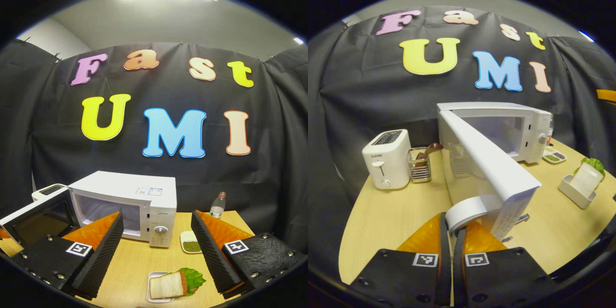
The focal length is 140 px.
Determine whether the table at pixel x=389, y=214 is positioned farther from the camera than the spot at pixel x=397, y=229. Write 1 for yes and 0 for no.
1

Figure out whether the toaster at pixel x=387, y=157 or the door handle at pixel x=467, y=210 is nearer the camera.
The door handle.

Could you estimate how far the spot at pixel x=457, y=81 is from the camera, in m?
0.658 m.

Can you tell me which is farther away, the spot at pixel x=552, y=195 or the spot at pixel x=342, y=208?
The spot at pixel x=342, y=208.

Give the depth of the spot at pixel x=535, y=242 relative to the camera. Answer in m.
0.228 m.

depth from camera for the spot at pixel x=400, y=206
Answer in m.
0.349 m.

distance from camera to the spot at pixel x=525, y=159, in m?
0.580 m.

